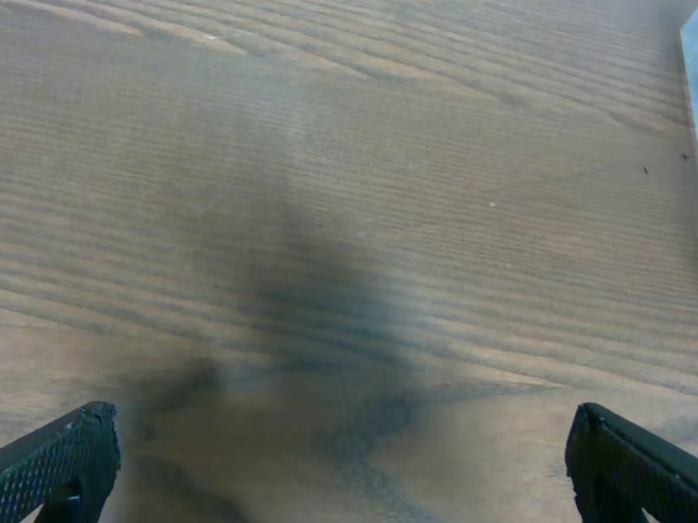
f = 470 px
- Does the spot at x=329, y=143 lie beyond 15in of the camera? Return JSON.
- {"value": false}
- Is it the spot at x=255, y=177 or the spot at x=452, y=137 that's closer to the camera? Return JSON.
- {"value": "spot at x=255, y=177"}
- Not the pixel distance, the real one: how far is the spot at x=329, y=143 from the spot at x=255, y=177, in inches? Return JSON.
- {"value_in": 1.9}
- The spot at x=404, y=93 is less than 28in from camera, true? Return JSON.
- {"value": true}
